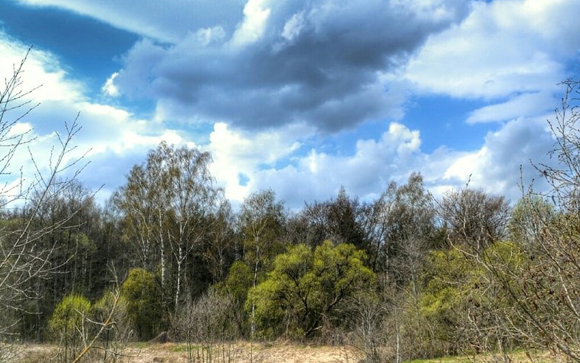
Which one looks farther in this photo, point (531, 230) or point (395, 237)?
point (395, 237)

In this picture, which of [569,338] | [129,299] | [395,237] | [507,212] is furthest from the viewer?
[395,237]

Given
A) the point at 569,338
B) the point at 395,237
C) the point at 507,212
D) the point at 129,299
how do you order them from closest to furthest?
the point at 569,338 < the point at 507,212 < the point at 129,299 < the point at 395,237

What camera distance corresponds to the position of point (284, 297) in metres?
35.9

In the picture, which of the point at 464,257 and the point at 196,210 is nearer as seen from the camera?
the point at 464,257

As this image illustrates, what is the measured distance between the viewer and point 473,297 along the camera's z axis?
22.4ft

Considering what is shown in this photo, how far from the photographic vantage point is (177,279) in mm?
39654

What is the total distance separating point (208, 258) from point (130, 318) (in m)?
8.60

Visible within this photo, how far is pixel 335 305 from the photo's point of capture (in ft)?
118

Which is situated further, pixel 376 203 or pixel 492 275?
pixel 376 203

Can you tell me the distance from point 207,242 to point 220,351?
13.2 m

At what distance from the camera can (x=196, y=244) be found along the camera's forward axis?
4217 cm

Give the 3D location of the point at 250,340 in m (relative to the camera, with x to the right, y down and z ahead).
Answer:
(-2.18, 8.93, 34.28)

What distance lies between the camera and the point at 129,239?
43760mm

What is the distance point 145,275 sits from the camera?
37729mm

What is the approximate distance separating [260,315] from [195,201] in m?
9.63

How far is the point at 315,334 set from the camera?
35.3 m

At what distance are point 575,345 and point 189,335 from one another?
2610 cm

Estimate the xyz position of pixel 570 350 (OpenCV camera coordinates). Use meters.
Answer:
(2.46, 1.48, 5.22)

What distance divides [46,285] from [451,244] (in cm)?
3921

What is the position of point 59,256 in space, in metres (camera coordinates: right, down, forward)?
(-16.09, 5.31, 43.72)

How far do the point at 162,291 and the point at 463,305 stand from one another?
30.4m

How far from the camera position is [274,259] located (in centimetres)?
3793
